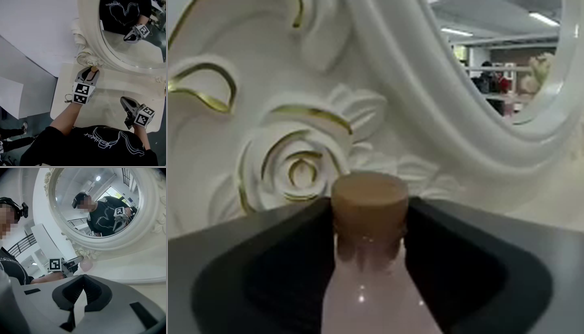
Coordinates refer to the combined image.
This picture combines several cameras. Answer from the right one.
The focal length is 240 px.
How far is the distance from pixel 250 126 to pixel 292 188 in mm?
35

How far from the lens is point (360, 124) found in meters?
0.138

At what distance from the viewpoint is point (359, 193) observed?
10.0 cm

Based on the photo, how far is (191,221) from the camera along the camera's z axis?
0.354ft

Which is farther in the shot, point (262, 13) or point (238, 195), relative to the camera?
point (238, 195)

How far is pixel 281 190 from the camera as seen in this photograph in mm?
112

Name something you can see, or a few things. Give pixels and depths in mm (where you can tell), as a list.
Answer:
- cork stopper [370, 200]: 98 mm
- small container [381, 316]

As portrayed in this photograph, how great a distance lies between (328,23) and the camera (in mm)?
105

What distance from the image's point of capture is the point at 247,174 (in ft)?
0.356

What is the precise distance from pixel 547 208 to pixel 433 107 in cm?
26.6

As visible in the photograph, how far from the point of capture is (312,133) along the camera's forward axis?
0.117 meters

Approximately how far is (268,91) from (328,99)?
3.1cm

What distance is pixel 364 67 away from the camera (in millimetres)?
125

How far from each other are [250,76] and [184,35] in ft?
0.122

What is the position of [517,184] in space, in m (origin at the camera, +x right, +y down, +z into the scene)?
(0.150, 0.025, 0.253)

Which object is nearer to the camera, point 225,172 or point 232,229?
point 232,229

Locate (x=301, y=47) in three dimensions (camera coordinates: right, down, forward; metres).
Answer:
(-0.037, -0.057, 0.106)

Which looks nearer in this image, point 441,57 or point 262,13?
point 262,13
